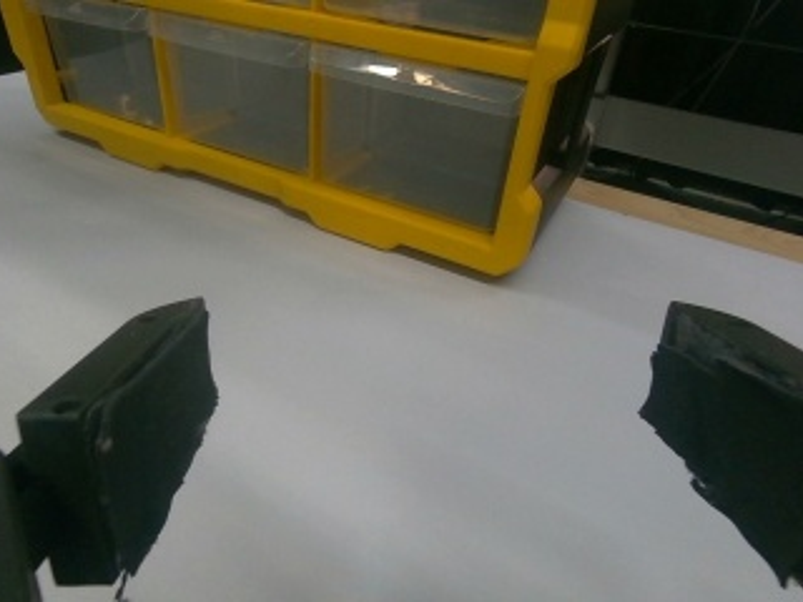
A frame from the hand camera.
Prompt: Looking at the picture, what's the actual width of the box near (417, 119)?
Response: 3 in

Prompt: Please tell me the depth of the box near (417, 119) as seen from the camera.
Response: 11 in

